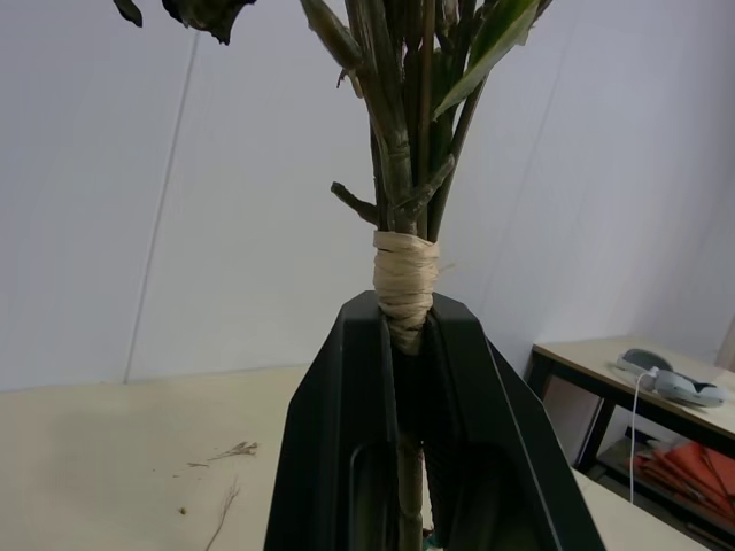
camera to the spot at (155,293) distance pls
In centimeters, please. Answer in a sentence.
The depth of the spot at (155,293) is 52.5 cm.
Tell me the distance from the viewpoint to the raffia binding located at (404,277). In centimeters, please. Answer in a sentence.
The range from the camera to the raffia binding located at (404,277) is 7.8 cm.
distance camera the spot at (227,511)
In centimeters, please. Answer in a sentence.
The spot at (227,511) lies at roughly 35.9 cm from the camera.
For the log: distance between the spot at (414,515) and the raffia binding located at (404,277) (centimeters)? Reply in plain English.
Straight-line distance, the spot at (414,515) to the raffia binding located at (404,277): 4.6 cm.
Can you tell how far the spot at (187,158) is from the camera (centimeters)? Answer in a sentence.
Judging by eye, the spot at (187,158) is 49.8 cm from the camera.
Tell me which of the spot at (472,357) and the spot at (167,87) sits nearer to the lens. Answer in a sentence.
For the spot at (472,357) versus the spot at (167,87), closer to the camera is the spot at (472,357).
